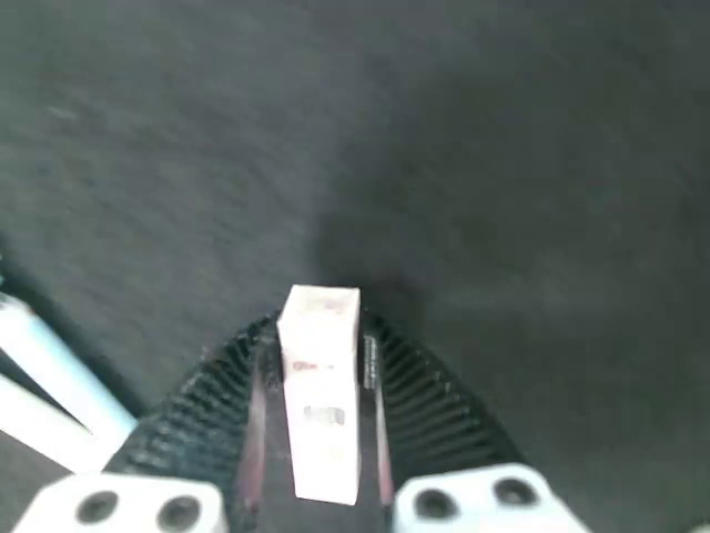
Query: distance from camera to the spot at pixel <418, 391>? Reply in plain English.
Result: The spot at pixel <418, 391> is at a depth of 10.2 centimeters.
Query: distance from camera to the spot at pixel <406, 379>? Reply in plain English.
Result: The spot at pixel <406, 379> is at a depth of 10.6 centimeters.
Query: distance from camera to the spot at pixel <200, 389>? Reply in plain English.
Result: The spot at pixel <200, 389> is at a depth of 10.0 centimeters.
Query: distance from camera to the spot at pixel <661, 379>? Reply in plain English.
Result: The spot at pixel <661, 379> is at a depth of 14.1 centimeters.
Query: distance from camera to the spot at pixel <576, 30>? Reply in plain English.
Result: The spot at pixel <576, 30> is at a depth of 10.3 centimeters.
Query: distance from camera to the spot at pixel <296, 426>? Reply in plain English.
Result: The spot at pixel <296, 426> is at a depth of 12.9 centimeters.
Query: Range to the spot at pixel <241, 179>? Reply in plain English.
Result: The z-distance from the camera to the spot at pixel <241, 179> is 12.1 centimeters.
